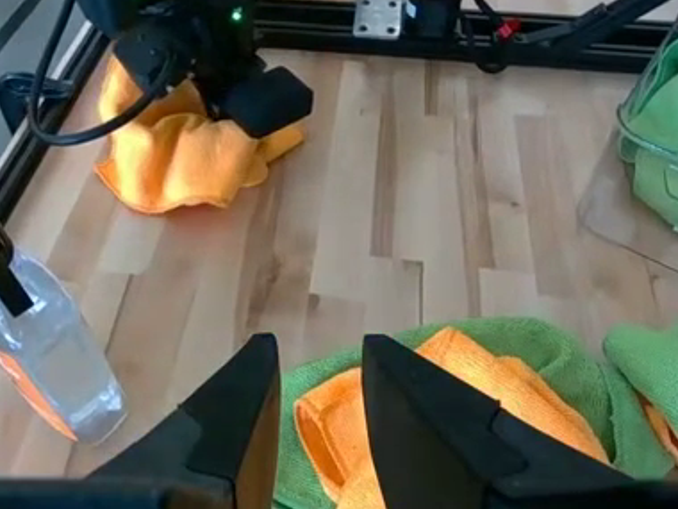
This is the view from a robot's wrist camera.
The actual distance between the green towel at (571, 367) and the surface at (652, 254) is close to 169 mm.
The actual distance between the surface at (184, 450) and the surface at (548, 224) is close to 495 mm.
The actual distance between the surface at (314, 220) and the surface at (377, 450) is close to 410 mm.
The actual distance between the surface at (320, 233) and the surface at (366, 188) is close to 68 mm.
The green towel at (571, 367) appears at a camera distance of 386 mm.
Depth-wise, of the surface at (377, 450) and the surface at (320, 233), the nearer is the surface at (377, 450).
